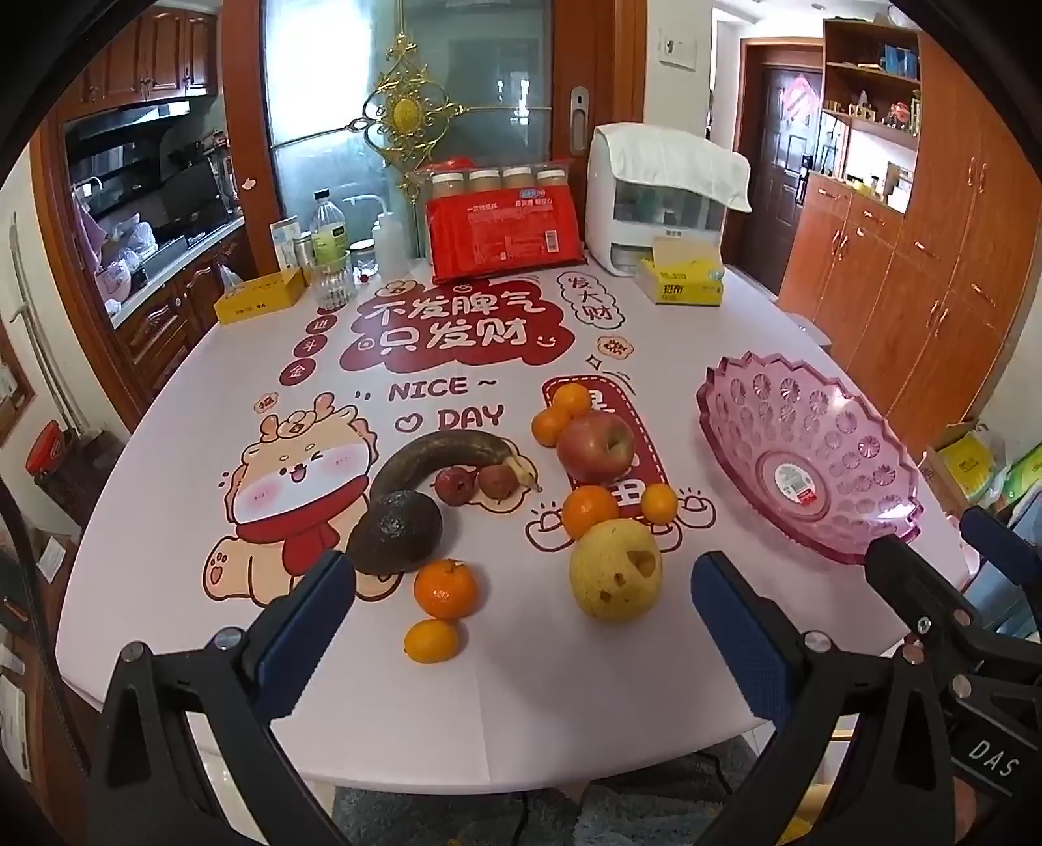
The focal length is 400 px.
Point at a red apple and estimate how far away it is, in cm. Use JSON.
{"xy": [596, 448], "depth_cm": 32.1}
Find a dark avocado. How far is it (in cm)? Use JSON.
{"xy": [394, 534], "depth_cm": 27.1}
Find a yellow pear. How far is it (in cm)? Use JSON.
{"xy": [616, 570], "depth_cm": 23.6}
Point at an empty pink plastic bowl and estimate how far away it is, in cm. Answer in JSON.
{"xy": [808, 456], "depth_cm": 37.1}
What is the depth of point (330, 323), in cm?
58.3
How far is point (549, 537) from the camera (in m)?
0.320
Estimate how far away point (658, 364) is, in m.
0.493
